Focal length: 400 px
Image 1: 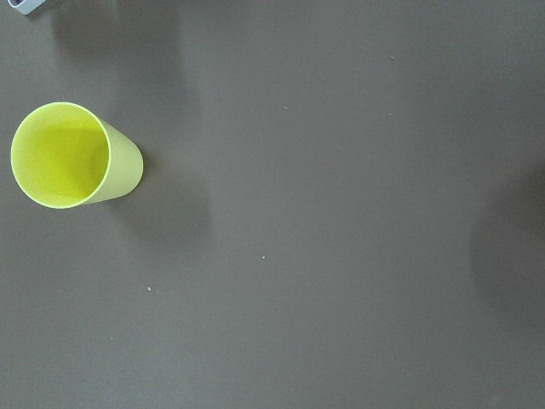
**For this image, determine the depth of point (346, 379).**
~0.343 m.

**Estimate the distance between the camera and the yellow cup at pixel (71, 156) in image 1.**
~0.336 m.

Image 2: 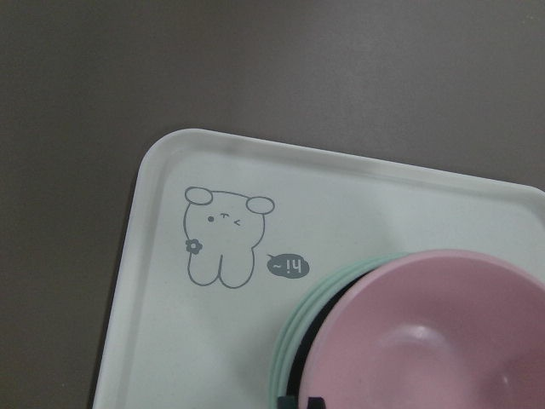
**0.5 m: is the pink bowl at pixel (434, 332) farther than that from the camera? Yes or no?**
No.

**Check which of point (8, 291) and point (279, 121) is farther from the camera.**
Point (279, 121).

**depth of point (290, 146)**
~0.267 m.

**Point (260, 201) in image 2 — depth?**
~0.262 m.

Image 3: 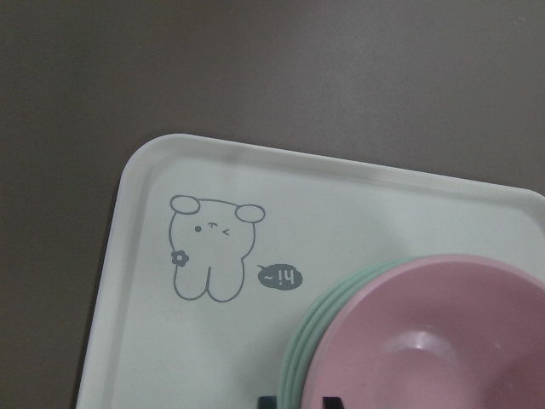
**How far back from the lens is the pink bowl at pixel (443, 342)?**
~0.213 m.

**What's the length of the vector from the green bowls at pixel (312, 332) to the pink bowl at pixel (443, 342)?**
~0.075 m.

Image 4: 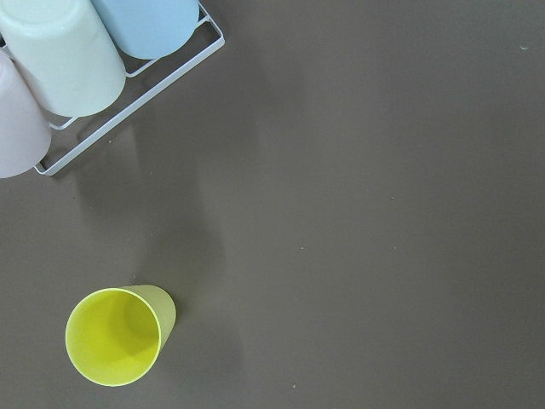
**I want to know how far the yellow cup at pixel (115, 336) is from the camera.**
~0.358 m.

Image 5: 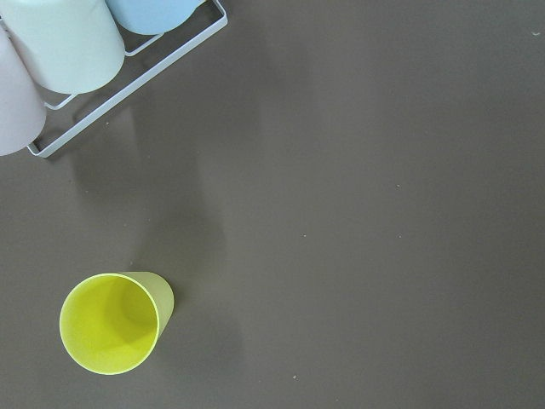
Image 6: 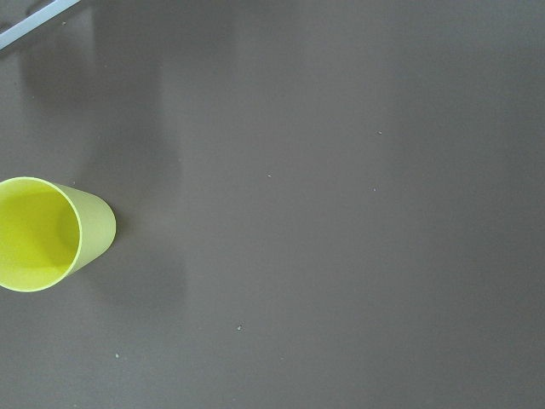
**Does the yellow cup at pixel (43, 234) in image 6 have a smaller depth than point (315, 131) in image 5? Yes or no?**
Yes.

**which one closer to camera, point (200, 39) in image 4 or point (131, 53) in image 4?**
Point (131, 53) in image 4.

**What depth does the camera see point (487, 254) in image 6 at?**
~0.336 m.

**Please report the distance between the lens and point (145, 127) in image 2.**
~0.261 m.

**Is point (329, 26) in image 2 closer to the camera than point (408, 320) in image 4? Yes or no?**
Yes.

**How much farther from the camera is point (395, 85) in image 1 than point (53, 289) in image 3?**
0.118 m.

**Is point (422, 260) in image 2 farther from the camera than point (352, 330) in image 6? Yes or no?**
No.

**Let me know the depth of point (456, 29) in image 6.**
~0.333 m.

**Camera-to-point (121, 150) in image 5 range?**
~0.381 m.

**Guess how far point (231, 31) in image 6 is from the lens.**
~0.335 m.

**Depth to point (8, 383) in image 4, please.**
~0.388 m.

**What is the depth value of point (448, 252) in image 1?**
~0.337 m.

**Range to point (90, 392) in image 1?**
~0.362 m.

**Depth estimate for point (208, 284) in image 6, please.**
~0.339 m.

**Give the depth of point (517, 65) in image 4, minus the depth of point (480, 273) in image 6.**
0.053 m.

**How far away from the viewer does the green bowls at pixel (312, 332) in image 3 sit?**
~0.198 m.

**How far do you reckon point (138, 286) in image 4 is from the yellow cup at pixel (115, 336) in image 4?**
~0.052 m.

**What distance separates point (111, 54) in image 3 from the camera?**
~0.257 m.

